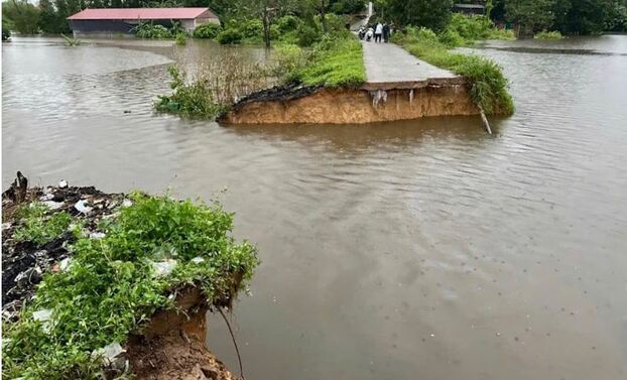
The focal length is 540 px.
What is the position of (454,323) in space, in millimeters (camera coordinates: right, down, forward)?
(1271, 1202, 4848)

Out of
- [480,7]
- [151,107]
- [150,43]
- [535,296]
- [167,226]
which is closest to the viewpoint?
[167,226]

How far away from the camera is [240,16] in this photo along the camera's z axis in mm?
50375

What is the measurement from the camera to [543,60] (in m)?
27.4

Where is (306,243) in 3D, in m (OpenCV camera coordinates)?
(-0.08, 0.64, 6.47)

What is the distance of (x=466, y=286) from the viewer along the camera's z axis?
5.43 m

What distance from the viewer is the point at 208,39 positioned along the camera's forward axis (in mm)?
50594

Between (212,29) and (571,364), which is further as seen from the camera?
(212,29)

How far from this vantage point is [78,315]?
3170 mm

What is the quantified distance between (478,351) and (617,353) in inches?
45.8

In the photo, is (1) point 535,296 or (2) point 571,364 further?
(1) point 535,296

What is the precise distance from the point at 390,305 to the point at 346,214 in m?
2.40

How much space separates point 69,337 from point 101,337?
0.59 ft

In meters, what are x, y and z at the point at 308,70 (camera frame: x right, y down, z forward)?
(-0.14, -3.59, 16.05)

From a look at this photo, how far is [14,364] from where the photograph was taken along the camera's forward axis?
292 centimetres

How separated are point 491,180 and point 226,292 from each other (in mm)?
6081

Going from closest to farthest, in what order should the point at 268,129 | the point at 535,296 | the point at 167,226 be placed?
the point at 167,226 < the point at 535,296 < the point at 268,129

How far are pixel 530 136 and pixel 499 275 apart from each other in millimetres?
7040

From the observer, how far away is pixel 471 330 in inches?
187

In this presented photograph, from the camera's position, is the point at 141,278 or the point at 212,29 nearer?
the point at 141,278

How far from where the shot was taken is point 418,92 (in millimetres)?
13609

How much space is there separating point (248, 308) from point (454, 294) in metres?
2.02

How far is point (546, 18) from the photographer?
53125 millimetres
